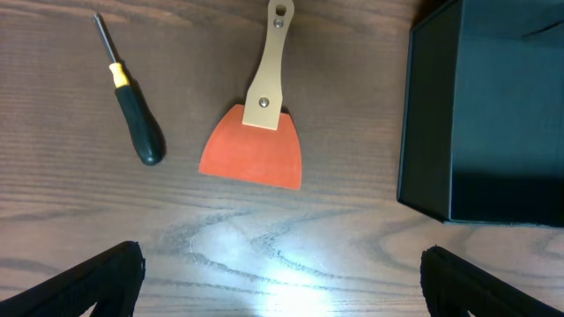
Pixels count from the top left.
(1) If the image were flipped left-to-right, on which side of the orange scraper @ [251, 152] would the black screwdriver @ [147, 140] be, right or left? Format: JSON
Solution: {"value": "right"}
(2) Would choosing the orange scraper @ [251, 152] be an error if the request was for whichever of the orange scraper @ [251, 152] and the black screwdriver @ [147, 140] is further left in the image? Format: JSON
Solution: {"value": "yes"}
